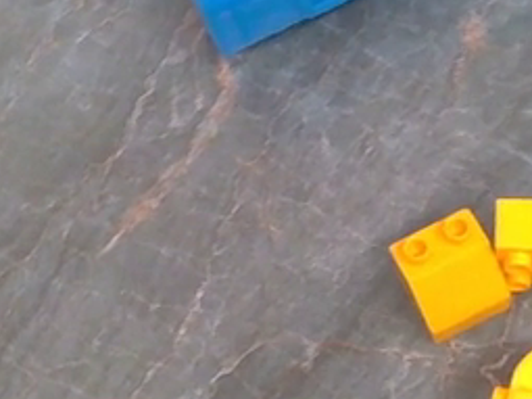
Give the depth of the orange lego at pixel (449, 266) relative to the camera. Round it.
11 inches.

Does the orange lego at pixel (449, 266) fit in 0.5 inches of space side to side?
Nope.

